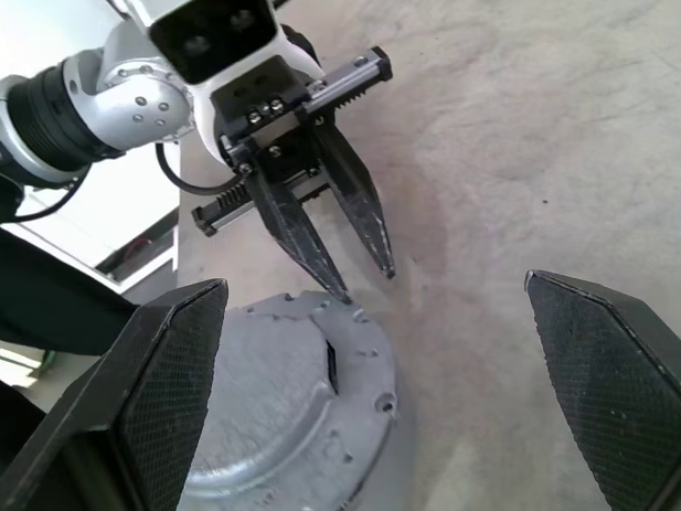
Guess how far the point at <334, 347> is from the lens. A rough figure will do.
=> The depth of the point at <334, 347> is 147 mm.
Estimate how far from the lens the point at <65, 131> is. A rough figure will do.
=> Seen from the camera, the point at <65, 131> lies at a depth of 239 mm.
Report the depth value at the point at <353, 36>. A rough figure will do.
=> Along the camera's viewing axis, the point at <353, 36> is 354 mm out.
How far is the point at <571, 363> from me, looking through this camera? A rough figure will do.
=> The point at <571, 363> has a depth from the camera of 84 mm.
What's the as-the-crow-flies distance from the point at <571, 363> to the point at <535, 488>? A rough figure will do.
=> The estimated distance from the point at <535, 488> to the point at <571, 363> is 70 mm.
